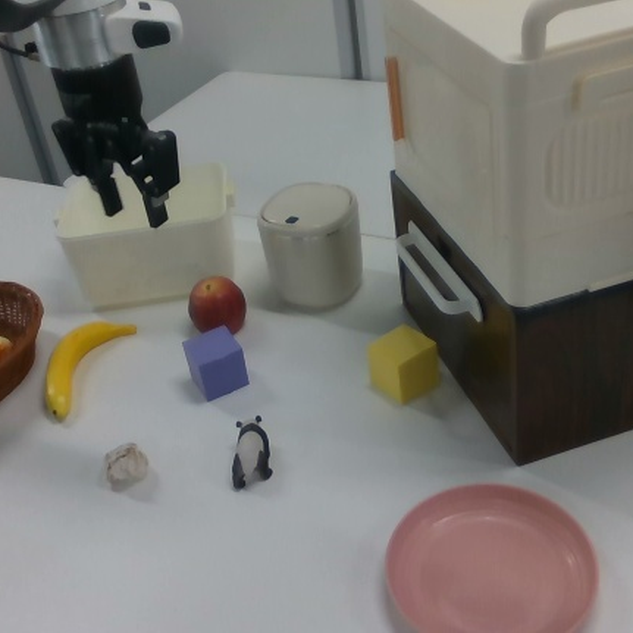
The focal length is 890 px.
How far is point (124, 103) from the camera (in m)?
0.82
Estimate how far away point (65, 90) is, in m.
0.81
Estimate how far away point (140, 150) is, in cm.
85.8
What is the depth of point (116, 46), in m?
0.78
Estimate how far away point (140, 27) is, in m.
0.78
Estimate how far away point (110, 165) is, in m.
0.91
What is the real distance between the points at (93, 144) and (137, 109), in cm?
6.1
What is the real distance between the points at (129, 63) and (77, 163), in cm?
13.7
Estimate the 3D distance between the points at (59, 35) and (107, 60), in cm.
4.9
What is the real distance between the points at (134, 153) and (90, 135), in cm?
4.6
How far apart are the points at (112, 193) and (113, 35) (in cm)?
19.4
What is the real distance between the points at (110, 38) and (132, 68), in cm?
5.0
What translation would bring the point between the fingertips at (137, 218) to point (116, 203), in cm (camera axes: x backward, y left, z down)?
-1.4, 2.4, -1.6
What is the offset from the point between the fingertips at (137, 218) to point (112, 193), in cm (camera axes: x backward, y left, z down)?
-0.5, 2.7, -2.6
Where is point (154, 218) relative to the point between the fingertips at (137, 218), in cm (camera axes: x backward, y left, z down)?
3.1, -2.4, 0.2
